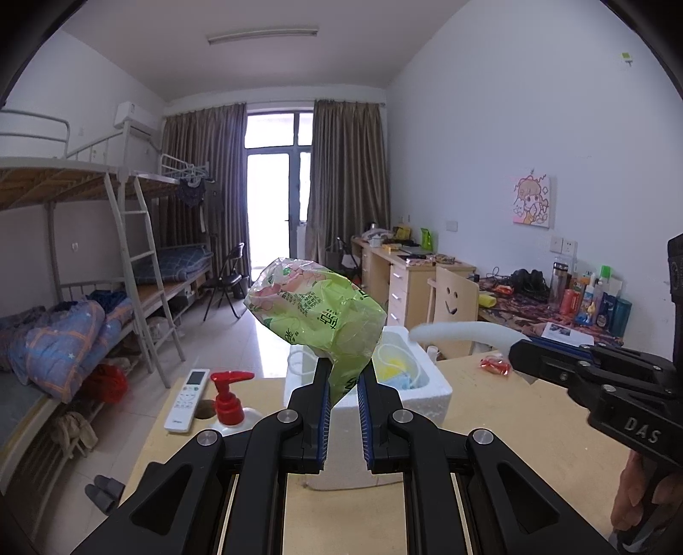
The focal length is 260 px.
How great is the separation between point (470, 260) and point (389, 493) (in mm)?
1895

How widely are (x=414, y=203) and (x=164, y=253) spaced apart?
3176mm

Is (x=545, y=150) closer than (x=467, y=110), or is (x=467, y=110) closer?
(x=545, y=150)

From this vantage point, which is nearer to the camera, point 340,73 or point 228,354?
point 228,354

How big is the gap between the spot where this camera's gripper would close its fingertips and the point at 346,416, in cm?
13.2

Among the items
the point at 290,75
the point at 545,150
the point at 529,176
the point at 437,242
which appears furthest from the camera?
the point at 290,75

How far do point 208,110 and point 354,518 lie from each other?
4321 millimetres

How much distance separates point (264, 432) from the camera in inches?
2.83

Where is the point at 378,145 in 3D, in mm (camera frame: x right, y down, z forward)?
(502, -2172, 3290)

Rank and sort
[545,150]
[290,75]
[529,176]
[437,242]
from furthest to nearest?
1. [290,75]
2. [437,242]
3. [529,176]
4. [545,150]

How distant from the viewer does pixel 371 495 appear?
0.895ft

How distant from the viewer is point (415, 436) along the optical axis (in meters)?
0.071

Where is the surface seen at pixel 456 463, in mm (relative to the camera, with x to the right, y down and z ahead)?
(35, 51, 63)

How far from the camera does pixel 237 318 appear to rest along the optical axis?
2629 mm

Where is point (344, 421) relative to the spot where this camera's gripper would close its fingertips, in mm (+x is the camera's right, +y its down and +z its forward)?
(2, 87, 107)

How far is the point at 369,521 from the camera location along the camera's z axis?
23.4 cm

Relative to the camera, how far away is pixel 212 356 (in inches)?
74.63

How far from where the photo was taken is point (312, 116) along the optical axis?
3.166 metres

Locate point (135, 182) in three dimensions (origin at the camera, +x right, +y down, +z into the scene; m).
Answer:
(-1.492, -0.830, 1.313)

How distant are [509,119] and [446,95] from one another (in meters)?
0.932

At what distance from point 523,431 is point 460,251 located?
184.1 centimetres

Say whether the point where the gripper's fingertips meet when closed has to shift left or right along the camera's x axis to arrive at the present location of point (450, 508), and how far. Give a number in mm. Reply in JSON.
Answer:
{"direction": "right", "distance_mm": 25}

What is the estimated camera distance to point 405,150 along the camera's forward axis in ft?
9.186

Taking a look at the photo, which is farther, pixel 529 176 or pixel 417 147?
pixel 417 147

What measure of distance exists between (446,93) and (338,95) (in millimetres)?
1958

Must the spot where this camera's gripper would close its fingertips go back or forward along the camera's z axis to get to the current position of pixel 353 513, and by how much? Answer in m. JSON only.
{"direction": "forward", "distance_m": 0.115}

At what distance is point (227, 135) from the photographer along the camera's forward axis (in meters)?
2.892
